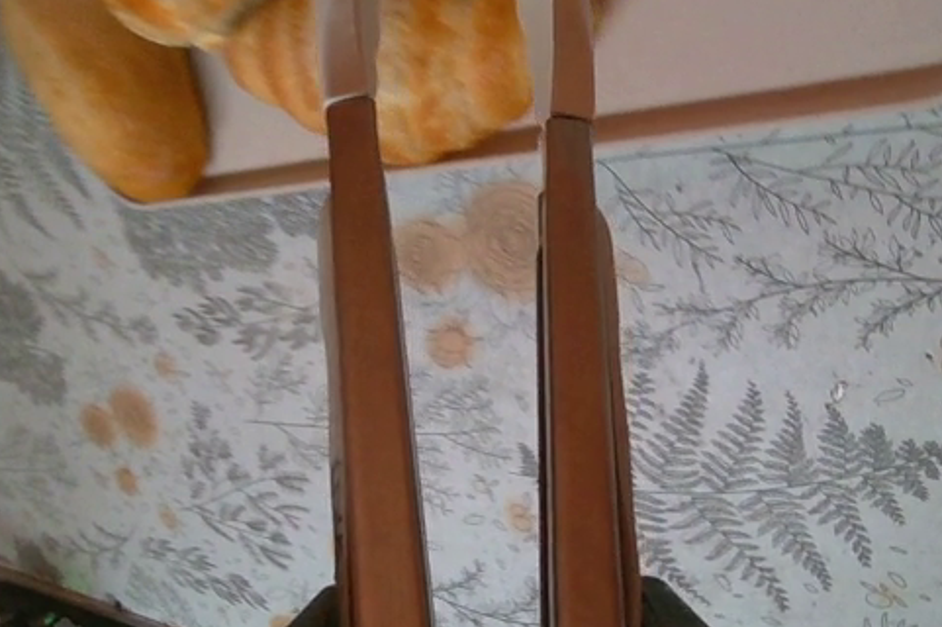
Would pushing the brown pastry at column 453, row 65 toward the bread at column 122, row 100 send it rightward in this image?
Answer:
No
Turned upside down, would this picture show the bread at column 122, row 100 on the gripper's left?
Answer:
No
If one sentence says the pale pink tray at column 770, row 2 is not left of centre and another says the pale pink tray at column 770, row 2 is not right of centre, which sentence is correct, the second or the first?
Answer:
The first
